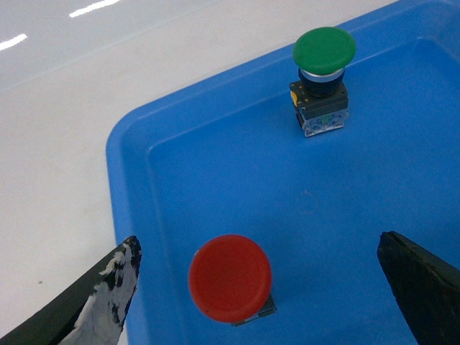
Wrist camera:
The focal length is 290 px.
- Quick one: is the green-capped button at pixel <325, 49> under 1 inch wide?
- no
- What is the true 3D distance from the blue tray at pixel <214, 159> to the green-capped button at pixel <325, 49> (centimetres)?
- approximately 12.0 centimetres
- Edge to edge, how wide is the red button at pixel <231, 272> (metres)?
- approximately 0.037 metres
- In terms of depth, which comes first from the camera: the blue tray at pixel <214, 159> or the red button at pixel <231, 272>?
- the red button
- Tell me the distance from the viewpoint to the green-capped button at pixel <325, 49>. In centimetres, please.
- approximately 17.7 centimetres
